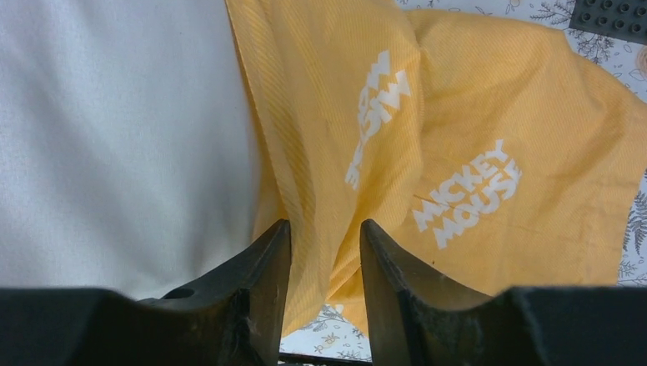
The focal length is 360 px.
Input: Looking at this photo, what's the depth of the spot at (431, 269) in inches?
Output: ~3.6 inches
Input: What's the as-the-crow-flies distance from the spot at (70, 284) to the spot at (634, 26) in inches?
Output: ~19.2 inches
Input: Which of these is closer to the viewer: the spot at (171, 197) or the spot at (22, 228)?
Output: the spot at (22, 228)
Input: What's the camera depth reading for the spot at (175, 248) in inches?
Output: ~5.0 inches
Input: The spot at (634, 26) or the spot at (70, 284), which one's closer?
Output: the spot at (70, 284)
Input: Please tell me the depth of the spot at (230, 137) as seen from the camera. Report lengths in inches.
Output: ~5.6 inches
